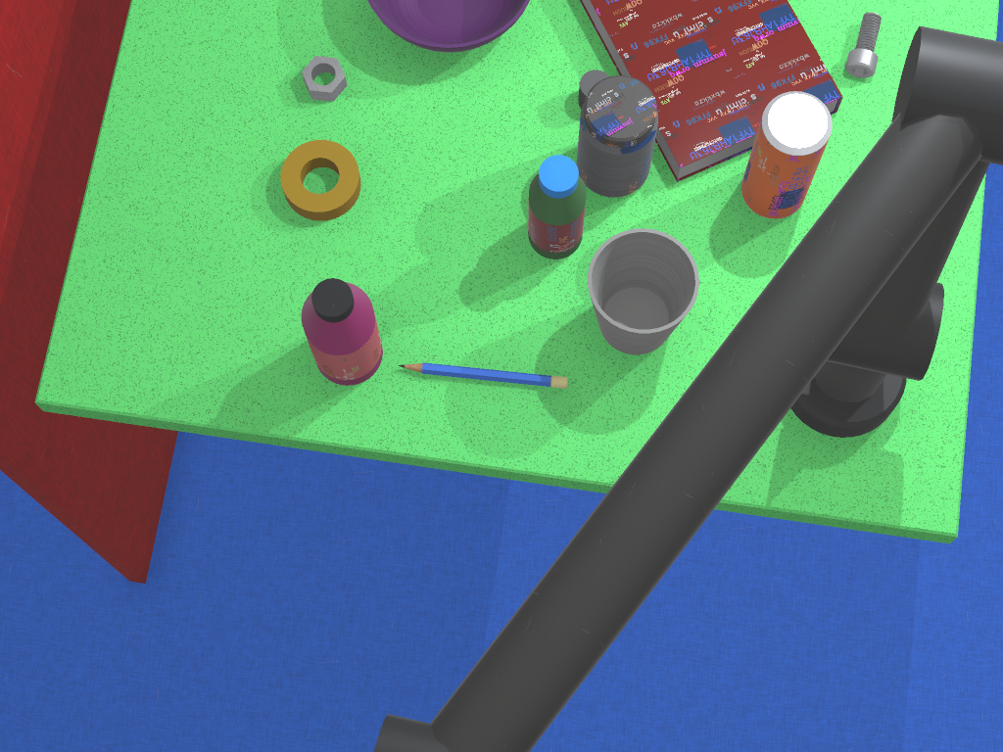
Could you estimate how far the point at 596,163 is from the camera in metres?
1.385

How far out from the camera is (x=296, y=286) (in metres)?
1.423

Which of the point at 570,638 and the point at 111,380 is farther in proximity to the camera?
the point at 111,380

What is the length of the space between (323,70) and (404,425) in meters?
0.318

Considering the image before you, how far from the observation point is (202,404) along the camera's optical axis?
4.575ft

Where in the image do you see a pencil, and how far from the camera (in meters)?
[489,374], 1.391 meters

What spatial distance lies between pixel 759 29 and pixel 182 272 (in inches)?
20.36

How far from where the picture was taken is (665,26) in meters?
1.457

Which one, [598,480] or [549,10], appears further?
[549,10]

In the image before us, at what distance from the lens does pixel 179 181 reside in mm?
1451

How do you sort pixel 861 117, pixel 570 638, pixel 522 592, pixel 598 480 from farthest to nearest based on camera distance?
pixel 522 592 > pixel 861 117 > pixel 598 480 > pixel 570 638

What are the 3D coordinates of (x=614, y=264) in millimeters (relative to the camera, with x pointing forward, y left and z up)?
(1370, -89, 87)

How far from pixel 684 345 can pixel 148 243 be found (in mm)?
445

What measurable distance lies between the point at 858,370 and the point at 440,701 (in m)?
1.000

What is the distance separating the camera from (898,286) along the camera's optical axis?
3.844 ft

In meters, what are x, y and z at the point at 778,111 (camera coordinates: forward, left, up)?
(1.319, -0.208, 0.200)

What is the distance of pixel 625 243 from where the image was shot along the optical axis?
1.347m

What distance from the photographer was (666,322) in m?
1.407
